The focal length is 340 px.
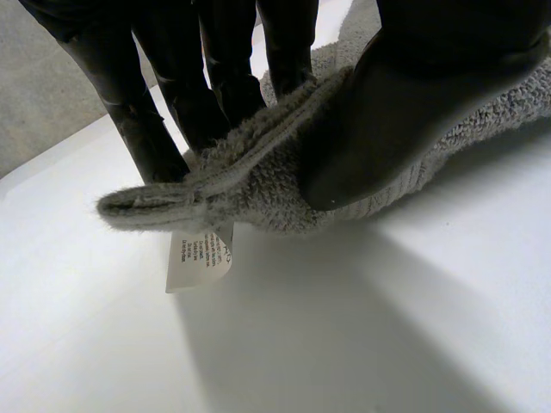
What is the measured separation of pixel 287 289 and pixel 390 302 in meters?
0.06

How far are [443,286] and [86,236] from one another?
1.008 ft

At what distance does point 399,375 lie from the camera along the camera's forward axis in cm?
14.5

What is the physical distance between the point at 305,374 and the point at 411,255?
0.08 metres

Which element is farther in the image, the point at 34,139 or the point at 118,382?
the point at 34,139

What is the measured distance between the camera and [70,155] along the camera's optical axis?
518 millimetres

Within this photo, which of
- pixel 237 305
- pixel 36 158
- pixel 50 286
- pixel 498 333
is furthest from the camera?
pixel 36 158

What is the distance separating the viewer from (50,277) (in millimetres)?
291

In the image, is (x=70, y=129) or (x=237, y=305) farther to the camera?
(x=70, y=129)

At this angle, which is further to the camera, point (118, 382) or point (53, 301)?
point (53, 301)

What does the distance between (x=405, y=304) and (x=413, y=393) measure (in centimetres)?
4.1

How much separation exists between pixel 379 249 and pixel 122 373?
6.52 inches

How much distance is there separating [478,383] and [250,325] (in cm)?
10.9

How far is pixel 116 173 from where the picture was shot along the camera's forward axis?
1.334ft

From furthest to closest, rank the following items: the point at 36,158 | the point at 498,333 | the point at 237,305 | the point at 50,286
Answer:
the point at 36,158, the point at 50,286, the point at 237,305, the point at 498,333

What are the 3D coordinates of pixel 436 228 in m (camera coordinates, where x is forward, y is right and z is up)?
(0.189, 0.090, -0.011)

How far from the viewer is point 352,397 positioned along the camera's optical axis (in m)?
0.14

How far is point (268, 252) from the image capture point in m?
0.22

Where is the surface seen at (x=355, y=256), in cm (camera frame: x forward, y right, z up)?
(19.4, 4.6, -2.7)

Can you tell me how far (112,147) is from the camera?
0.47m

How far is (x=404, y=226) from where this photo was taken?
0.20 m

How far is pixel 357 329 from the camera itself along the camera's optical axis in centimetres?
16.5

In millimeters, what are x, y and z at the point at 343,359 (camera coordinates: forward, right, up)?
(158, 32, -70)
